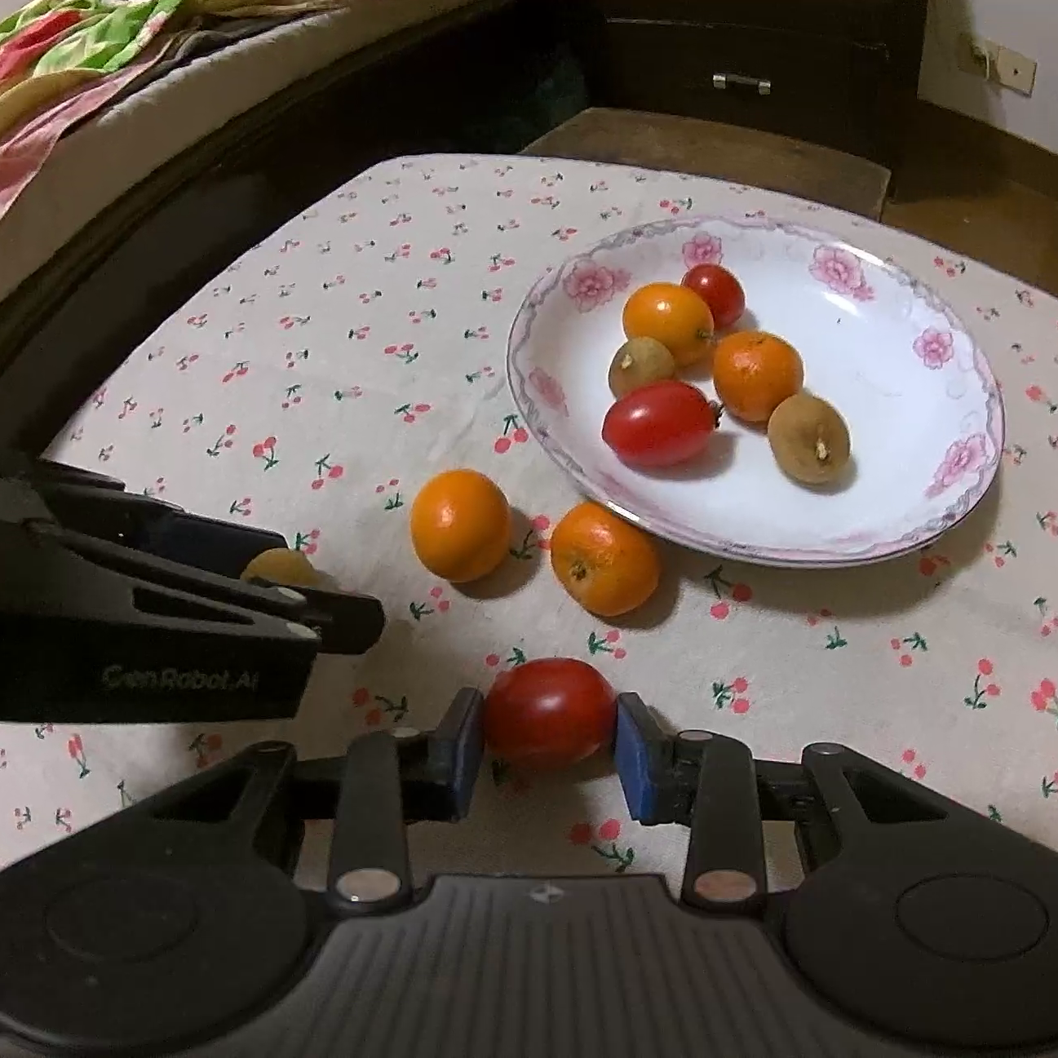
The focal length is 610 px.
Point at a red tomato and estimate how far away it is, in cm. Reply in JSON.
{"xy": [551, 713], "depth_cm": 13.2}
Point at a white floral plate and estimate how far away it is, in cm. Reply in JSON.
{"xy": [914, 389], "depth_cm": 20.4}
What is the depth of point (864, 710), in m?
0.16
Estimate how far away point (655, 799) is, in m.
0.10
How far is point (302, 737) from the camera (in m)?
0.18
